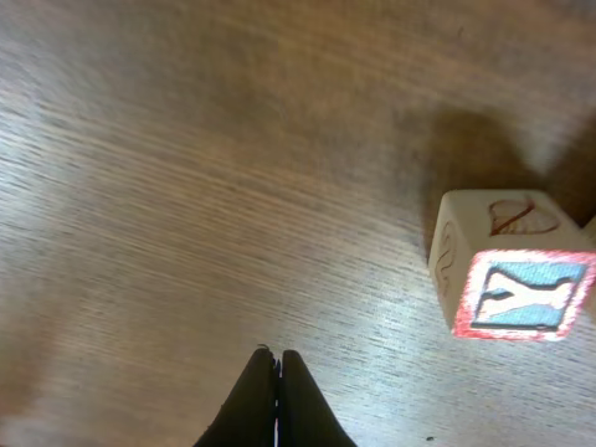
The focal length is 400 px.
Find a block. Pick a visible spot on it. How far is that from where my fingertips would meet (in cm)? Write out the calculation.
Where the fingertips would meet: at (273, 370), depth ≈ 9.5 cm
Block: at (517, 262), depth ≈ 9.8 cm
Ahead = object depth - fingertip depth = 9.8 - 9.5 = 0.3 cm
Right of the fingertips ≈ 5.9 cm
Down from the fingertips ≈ -2.5 cm
Total distance = √(ahead² + right² + down²) = √(0.3² + 5.9² + (-2.5)²) = 6.4 cm
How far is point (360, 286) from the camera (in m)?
0.143
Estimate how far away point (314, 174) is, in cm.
12.3
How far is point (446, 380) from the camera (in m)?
0.164
